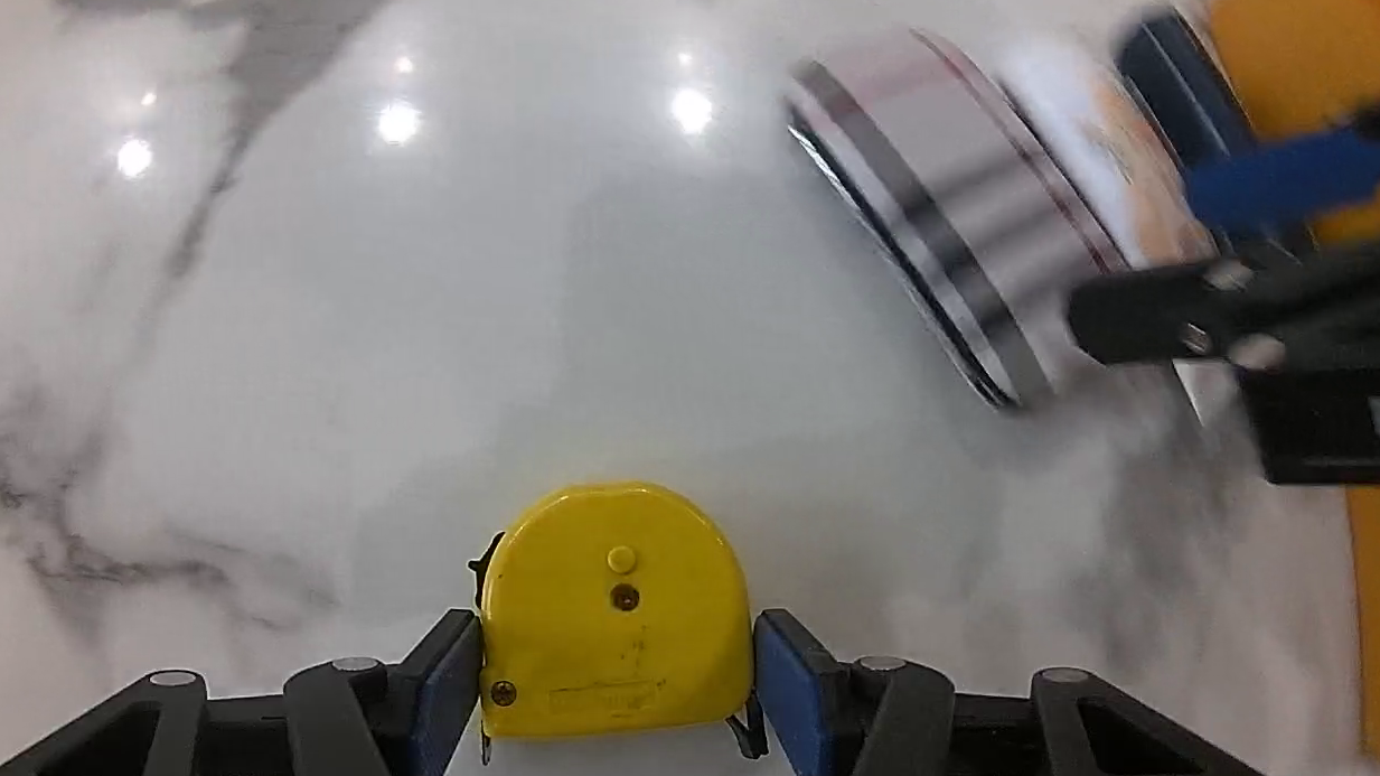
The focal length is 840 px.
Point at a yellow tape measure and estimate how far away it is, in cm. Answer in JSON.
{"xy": [612, 614], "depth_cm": 14.4}
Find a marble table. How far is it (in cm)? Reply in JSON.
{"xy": [422, 267], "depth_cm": 19.8}
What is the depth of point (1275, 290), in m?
0.092
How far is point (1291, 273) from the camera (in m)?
0.090
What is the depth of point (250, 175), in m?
0.203
